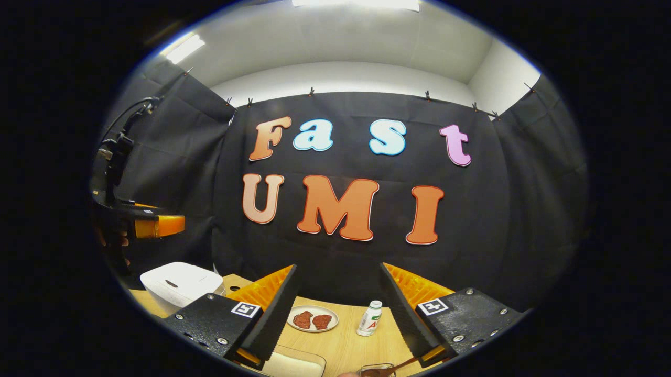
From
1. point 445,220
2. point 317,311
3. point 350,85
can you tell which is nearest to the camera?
point 317,311

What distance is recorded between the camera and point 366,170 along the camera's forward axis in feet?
2.568

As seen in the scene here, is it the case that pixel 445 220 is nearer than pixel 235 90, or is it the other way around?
pixel 445 220

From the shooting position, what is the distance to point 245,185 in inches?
35.84

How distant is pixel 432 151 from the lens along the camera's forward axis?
2.451 ft

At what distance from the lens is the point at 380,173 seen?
76.8 centimetres

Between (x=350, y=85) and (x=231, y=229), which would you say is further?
(x=350, y=85)

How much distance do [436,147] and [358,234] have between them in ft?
2.118

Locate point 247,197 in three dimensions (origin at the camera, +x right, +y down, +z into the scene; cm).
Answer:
(-52.4, 3.9, 89.4)

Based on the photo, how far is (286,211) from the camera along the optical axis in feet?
2.690

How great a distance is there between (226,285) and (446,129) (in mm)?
1565

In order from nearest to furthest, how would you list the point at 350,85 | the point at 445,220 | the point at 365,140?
the point at 445,220
the point at 365,140
the point at 350,85

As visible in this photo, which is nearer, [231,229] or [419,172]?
[419,172]

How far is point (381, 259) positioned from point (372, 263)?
0.043 m

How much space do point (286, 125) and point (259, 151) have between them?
0.241m

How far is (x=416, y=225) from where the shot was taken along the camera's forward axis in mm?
694

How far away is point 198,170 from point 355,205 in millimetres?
1004

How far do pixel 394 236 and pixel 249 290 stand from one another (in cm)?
71.7

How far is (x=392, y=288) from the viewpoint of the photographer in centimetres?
10.1

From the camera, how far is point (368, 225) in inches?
28.74

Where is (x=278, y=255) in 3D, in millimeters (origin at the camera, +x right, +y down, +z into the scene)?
(-312, 390, 802)

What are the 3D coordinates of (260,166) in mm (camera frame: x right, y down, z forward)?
(-446, -171, 911)

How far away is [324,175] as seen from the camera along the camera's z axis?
2.659 ft
